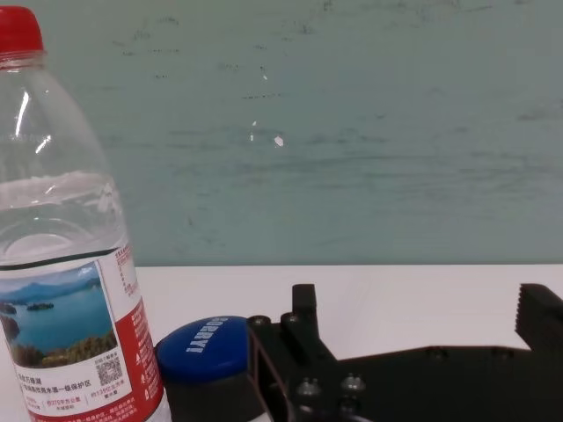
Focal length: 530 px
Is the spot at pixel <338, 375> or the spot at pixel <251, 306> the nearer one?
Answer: The spot at pixel <338, 375> is closer to the camera.
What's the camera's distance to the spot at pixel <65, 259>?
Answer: 22.1 cm from the camera.
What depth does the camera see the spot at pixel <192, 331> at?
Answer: Estimated at 33.7 cm.
